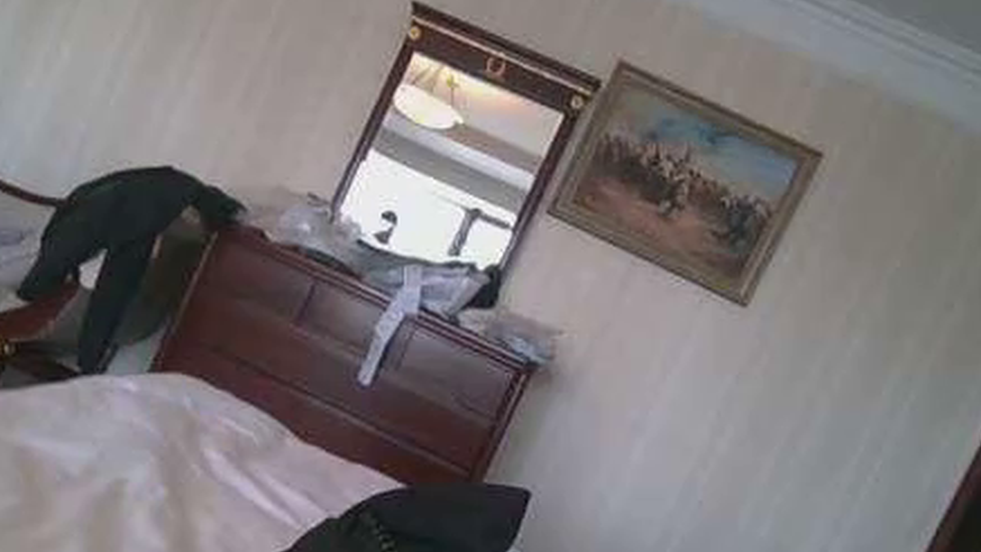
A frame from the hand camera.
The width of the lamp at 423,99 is 0.2m.
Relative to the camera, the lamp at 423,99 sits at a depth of 3.3m.
